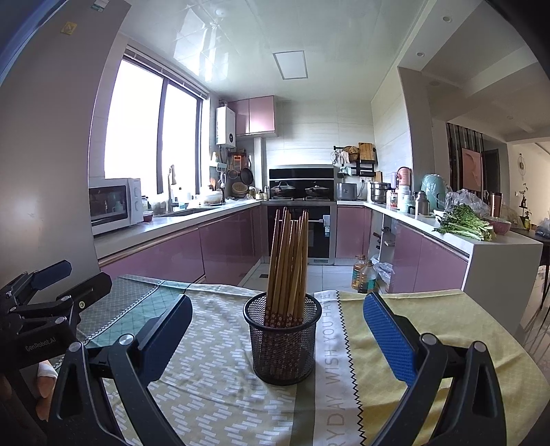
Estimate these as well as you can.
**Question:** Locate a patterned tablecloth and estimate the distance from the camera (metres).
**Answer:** (220,377), 0.2 m

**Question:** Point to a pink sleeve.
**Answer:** not found

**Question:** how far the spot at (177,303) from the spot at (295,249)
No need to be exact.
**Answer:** 0.2 m

